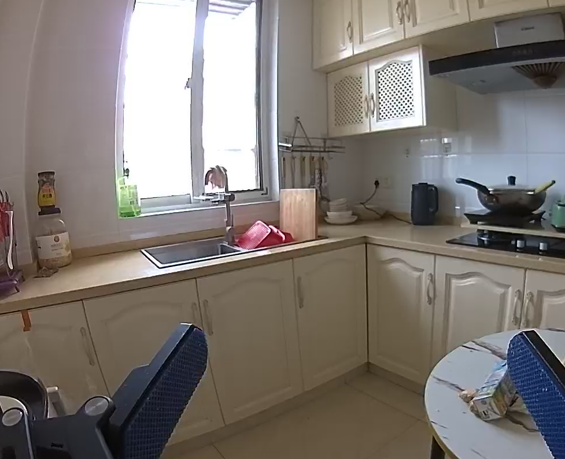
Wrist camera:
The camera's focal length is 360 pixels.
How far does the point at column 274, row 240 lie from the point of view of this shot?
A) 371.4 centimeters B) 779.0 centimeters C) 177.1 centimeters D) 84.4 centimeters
C

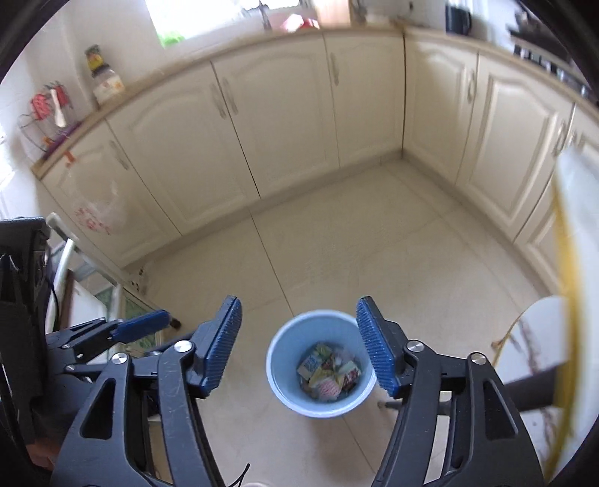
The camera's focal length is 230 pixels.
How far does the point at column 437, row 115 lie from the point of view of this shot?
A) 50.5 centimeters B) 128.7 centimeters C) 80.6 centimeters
C

